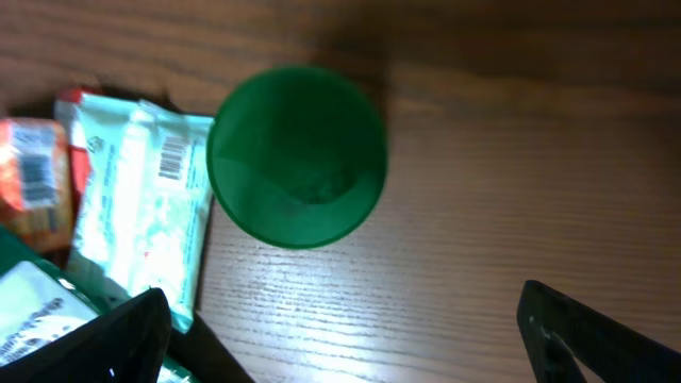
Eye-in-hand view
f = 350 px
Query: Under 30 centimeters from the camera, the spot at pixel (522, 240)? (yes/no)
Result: yes
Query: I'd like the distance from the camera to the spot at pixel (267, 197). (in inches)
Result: 4.8 inches
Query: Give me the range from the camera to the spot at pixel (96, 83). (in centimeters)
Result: 21.1 centimeters
